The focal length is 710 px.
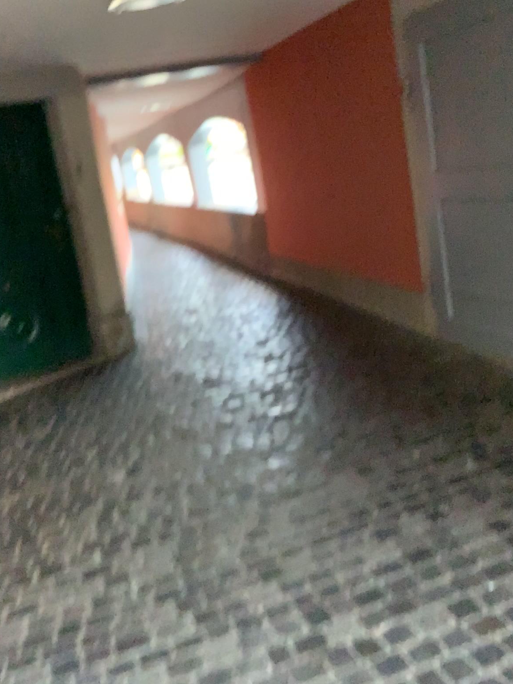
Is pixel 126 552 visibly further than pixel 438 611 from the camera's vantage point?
Yes

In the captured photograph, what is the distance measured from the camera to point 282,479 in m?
3.04

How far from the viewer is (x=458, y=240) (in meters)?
3.93

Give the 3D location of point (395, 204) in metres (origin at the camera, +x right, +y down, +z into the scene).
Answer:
(0.87, -0.86, 4.45)

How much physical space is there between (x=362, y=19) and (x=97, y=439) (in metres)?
2.92

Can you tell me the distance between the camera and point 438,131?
12.6 ft

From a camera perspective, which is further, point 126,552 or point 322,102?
point 322,102

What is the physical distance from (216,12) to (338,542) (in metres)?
2.76

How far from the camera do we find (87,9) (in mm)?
3080

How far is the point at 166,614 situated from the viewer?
229 centimetres

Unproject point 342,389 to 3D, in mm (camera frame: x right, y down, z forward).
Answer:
(470, 261, 3939)

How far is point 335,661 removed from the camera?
198 centimetres

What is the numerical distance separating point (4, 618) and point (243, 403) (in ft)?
6.11

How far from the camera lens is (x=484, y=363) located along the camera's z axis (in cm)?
393

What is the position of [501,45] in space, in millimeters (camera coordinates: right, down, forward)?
(1116, -1351, 3199)

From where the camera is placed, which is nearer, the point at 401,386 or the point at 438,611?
the point at 438,611

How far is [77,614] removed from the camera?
93.1 inches

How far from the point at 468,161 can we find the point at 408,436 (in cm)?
146

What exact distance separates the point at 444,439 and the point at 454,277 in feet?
4.05

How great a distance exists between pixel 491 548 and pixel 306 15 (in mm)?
3420

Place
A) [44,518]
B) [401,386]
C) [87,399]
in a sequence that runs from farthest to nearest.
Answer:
[87,399], [401,386], [44,518]

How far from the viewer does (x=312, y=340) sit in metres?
4.79

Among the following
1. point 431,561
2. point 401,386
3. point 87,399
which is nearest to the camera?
point 431,561
